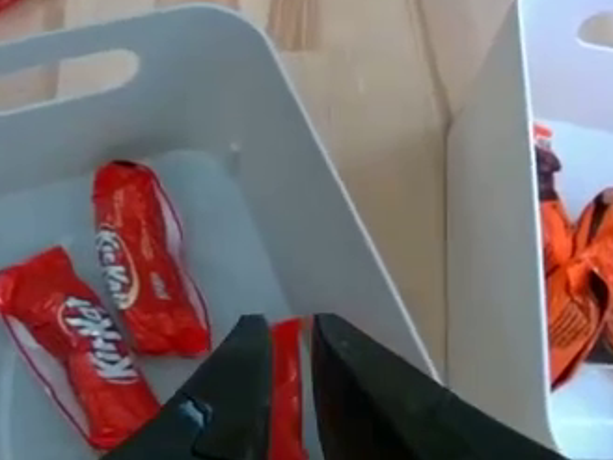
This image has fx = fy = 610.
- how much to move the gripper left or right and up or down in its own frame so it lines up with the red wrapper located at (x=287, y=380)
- Right: 0.1 inches; down: 2.6 inches.
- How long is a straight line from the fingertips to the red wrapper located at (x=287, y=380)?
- Roughly 4.3 inches.
